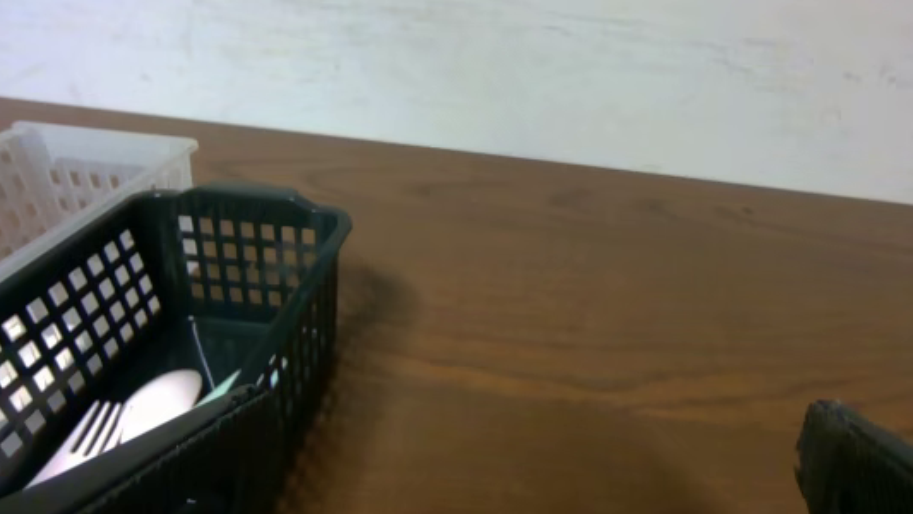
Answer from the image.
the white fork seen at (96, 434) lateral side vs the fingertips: Left
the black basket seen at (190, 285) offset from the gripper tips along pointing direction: 22cm
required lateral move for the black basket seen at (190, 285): Left
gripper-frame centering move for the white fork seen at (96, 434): 21cm to the left, then 13cm down
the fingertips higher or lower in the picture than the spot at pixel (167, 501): Higher
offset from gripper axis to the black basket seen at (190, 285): 21cm to the left, then 10cm down
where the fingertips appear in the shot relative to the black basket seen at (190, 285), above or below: Below
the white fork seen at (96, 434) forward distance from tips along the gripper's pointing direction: 13cm
